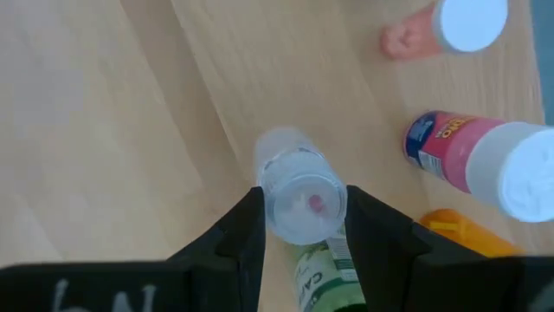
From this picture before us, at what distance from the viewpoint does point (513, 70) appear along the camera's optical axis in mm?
171

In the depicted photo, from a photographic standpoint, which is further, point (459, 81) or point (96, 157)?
point (96, 157)

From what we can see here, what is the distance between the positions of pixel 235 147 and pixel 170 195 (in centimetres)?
8.8

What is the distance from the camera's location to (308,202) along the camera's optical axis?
10.7 centimetres

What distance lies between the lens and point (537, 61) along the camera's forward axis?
0.17 meters

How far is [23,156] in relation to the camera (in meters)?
0.21

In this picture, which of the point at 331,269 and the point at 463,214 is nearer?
the point at 331,269

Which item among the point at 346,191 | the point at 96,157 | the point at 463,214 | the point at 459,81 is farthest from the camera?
the point at 96,157

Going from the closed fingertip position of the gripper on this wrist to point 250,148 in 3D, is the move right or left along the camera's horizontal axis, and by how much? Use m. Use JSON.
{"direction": "left", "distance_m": 0.026}

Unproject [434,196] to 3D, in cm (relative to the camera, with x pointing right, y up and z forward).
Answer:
(11.1, -2.9, 19.1)

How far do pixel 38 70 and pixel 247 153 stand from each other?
0.17 meters

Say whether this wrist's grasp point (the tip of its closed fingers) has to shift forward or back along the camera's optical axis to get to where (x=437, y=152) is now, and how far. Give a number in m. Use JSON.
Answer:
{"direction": "forward", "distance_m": 0.034}

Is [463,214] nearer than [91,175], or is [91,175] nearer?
[463,214]

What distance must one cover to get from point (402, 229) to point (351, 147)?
11.2cm

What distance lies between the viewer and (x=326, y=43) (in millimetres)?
162

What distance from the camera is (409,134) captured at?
0.569 feet

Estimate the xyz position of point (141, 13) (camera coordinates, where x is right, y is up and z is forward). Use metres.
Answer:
(-0.094, 0.100, 0.195)

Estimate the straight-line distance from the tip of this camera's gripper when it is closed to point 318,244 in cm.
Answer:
7.2

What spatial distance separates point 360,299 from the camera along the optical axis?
0.12 m

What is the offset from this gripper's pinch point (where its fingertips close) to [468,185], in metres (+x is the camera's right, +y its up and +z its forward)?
(0.077, 0.004, 0.015)

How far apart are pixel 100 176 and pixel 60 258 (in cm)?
8.6

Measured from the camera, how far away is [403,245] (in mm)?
63

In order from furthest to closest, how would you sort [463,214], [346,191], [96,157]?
[96,157]
[463,214]
[346,191]

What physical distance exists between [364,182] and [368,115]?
4.5 cm

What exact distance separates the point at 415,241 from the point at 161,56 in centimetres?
20.2

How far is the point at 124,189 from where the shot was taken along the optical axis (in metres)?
0.22

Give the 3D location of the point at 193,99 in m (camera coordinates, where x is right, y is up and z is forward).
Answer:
(-0.062, 0.042, 0.210)
